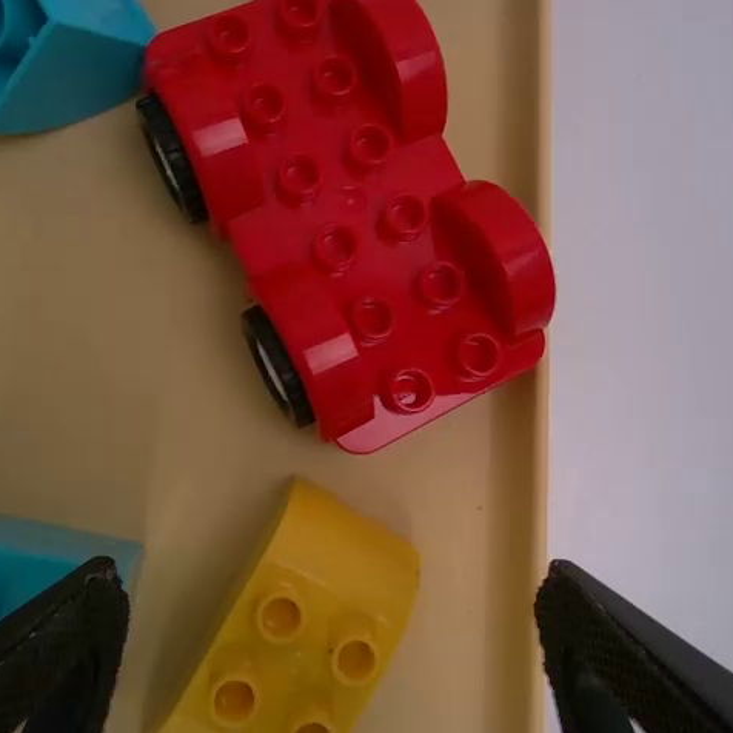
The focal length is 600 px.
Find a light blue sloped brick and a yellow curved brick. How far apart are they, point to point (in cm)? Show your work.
Light blue sloped brick: pixel (13, 585), depth ≈ 9.7 cm
Yellow curved brick: pixel (305, 618), depth ≈ 11.2 cm
Difference across the image ≈ 4.8 cm
Depth difference = 11.2 - 9.7 = 1.5 cm
Distance = √(difference across the image² + depth difference²) = √(4.8² + 1.5²) = 5.0 cm
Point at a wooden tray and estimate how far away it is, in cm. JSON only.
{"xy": [528, 464], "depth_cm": 14.1}
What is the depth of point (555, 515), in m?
0.146
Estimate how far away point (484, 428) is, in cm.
14.5
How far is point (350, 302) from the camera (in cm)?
12.0
